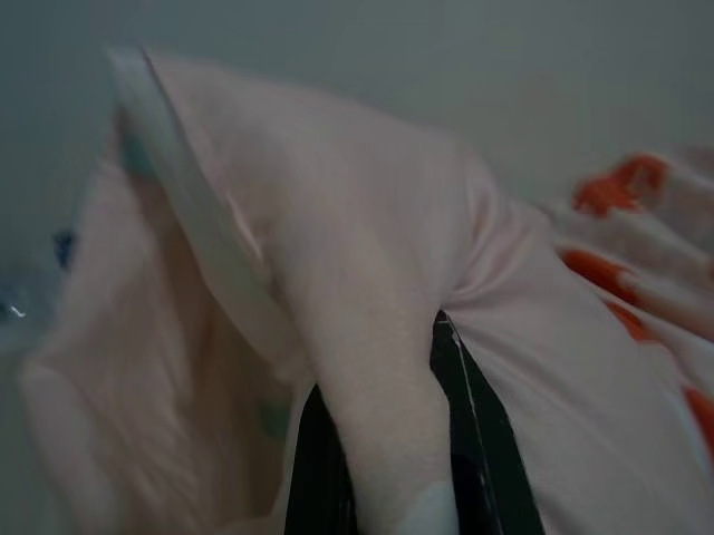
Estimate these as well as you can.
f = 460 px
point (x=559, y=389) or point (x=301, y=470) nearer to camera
point (x=301, y=470)

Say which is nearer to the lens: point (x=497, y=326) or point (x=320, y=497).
point (x=320, y=497)

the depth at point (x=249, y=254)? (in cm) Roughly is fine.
9 cm

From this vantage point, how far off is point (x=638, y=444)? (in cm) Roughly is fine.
10 cm

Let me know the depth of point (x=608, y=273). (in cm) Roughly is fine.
19 cm

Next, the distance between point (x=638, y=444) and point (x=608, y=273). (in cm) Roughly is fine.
10 cm

